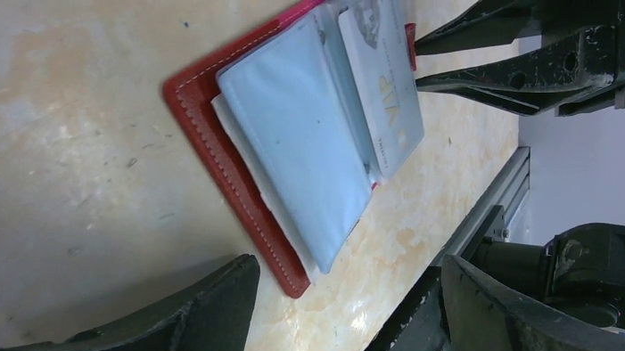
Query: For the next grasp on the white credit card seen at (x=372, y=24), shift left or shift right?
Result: Right
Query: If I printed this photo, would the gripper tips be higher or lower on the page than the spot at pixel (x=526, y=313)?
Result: Higher
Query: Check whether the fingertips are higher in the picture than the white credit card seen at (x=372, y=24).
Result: No
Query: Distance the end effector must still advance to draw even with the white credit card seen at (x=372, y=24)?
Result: About 107 millimetres
